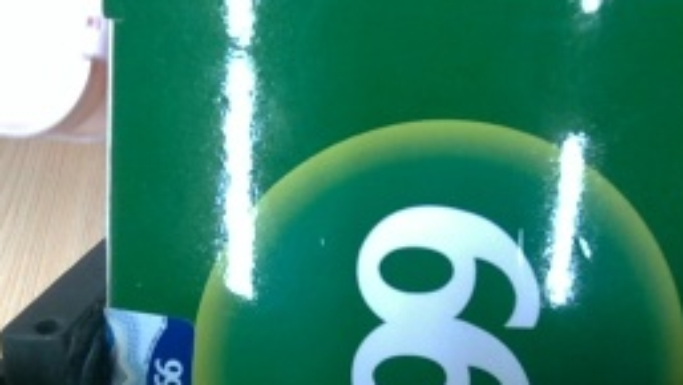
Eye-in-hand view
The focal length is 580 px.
Less than 4.4 cm from the camera: is that where the surface at x=104, y=383 is? Reply YES or NO. NO
distance camera the surface at x=567, y=240
Reply in plain English. The distance from the camera to the surface at x=567, y=240 is 6.7 cm.
Where in the image do you see the box, and how far from the camera (in centimeters)? (Use "missing" if it's out of view.) x=450, y=224, 6.7 cm
